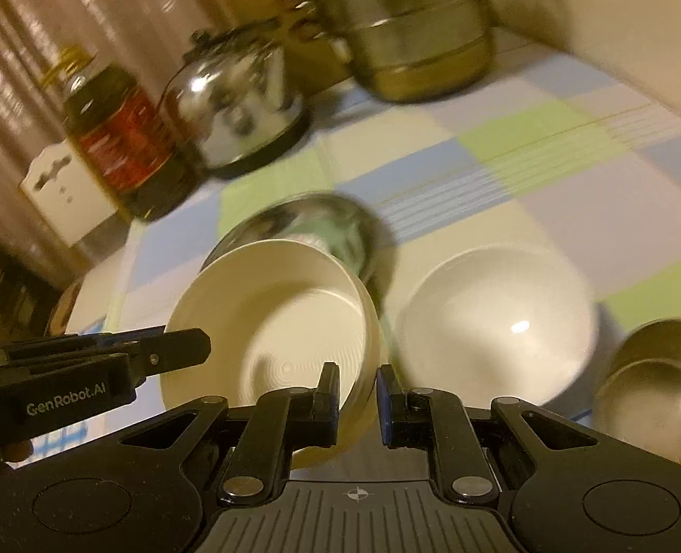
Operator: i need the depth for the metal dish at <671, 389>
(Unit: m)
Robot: About 0.190 meters.
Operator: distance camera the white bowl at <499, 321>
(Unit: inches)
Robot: About 9.9 inches.
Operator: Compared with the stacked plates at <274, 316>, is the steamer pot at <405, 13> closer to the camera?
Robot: No.
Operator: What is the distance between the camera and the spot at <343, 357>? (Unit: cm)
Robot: About 17.9 centimeters.
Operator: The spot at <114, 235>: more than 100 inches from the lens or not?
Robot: No.
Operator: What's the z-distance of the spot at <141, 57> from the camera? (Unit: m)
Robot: About 1.247 meters.
